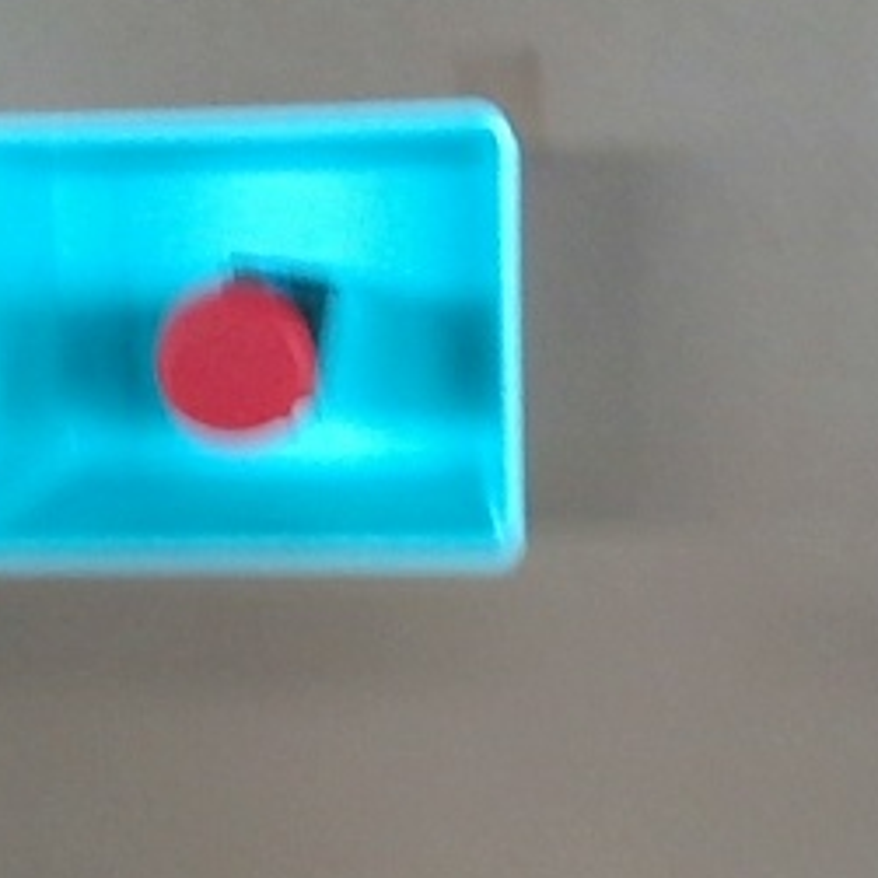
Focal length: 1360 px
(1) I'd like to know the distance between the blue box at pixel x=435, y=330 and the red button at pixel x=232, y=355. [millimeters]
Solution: 92 mm
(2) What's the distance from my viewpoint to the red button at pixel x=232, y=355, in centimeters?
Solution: 32.2 cm
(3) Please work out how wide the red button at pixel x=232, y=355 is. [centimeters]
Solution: 4.0 cm
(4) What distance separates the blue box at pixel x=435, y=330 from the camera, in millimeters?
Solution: 398 mm
